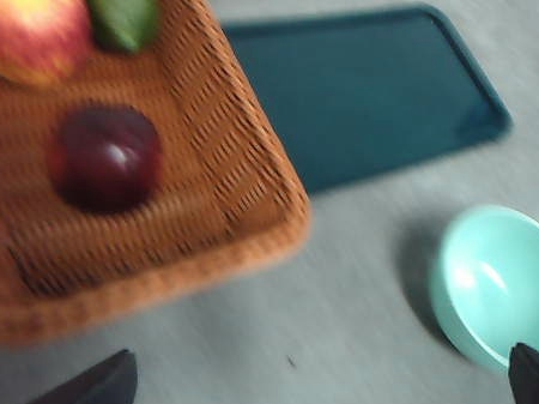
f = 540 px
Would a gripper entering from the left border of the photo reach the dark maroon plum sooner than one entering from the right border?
yes
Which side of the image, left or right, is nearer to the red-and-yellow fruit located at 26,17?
left
